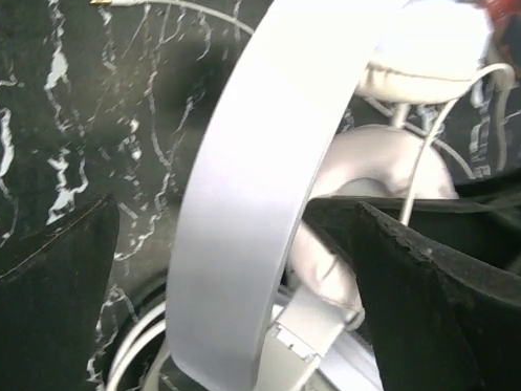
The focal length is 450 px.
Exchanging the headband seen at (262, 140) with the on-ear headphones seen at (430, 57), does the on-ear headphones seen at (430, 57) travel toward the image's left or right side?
Left

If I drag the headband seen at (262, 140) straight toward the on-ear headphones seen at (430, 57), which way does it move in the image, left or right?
Right

